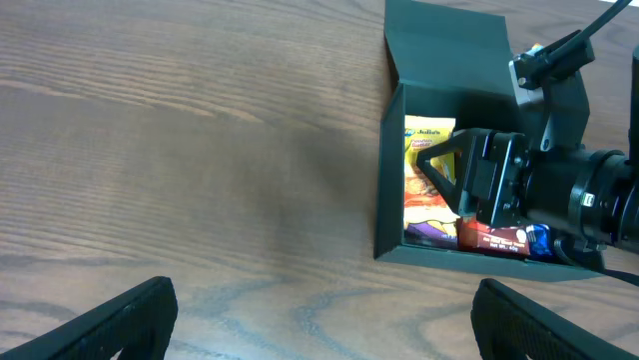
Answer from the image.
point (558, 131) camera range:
23 centimeters
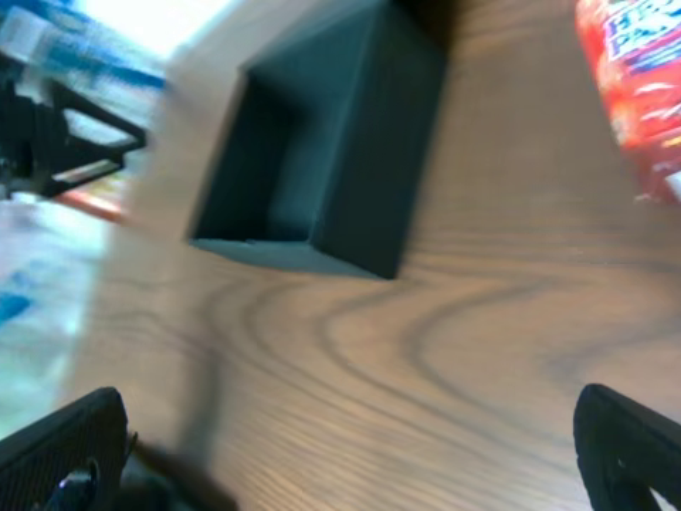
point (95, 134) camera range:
35 centimeters
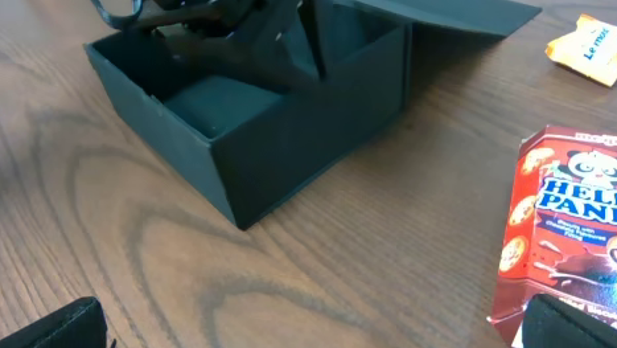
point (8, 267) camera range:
30 centimeters
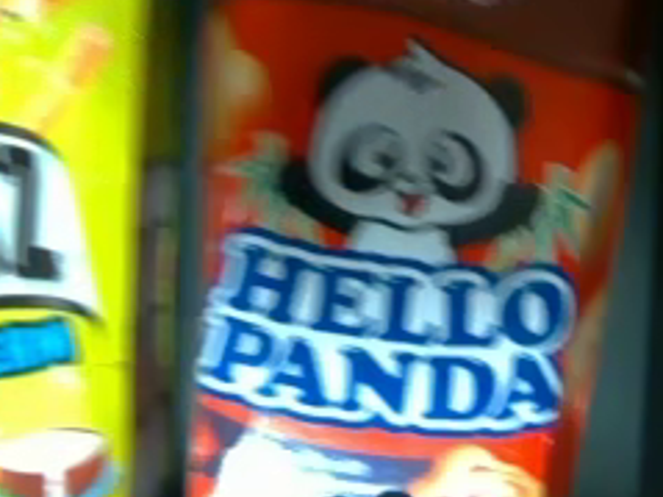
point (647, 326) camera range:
18 centimeters
